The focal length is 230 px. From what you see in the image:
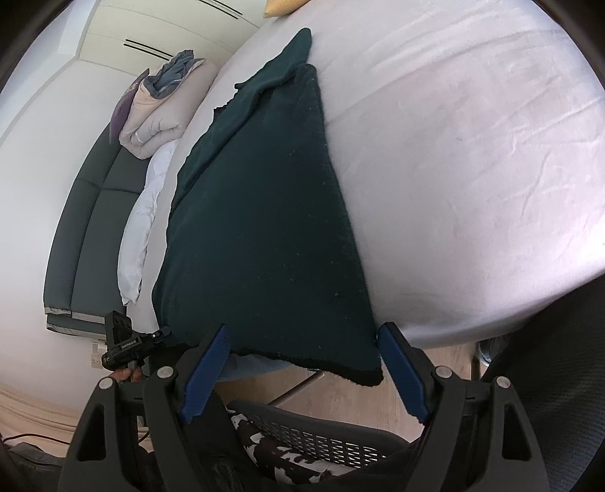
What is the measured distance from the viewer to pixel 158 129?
41.76 inches

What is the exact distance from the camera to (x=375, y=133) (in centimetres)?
13.3

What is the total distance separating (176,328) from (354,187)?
15.09 inches

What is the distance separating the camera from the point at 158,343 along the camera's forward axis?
0.376 m

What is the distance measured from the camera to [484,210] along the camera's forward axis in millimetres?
81

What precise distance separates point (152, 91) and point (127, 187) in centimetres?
72.9

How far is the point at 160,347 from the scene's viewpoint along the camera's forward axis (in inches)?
15.32

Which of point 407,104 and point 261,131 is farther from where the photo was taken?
point 261,131

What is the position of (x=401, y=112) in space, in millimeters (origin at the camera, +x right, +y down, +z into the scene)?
(64, -95, 120)

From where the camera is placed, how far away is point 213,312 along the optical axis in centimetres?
26.6

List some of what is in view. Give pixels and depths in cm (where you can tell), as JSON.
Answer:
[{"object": "dark green fleecy cloth", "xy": [264, 211]}, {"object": "folded beige quilt", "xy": [159, 121], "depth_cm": 100.9}, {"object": "dark grey cushioned sofa", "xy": [87, 226]}]

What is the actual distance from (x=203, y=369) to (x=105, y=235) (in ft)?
5.448

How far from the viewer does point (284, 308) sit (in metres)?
0.177

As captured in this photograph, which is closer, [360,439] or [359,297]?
[359,297]

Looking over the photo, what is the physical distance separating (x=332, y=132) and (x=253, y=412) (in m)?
0.454

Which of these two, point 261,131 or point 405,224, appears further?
point 261,131

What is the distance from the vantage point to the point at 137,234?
95.8 cm

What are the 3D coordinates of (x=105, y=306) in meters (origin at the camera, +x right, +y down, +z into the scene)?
(-1.231, 0.289, 1.037)
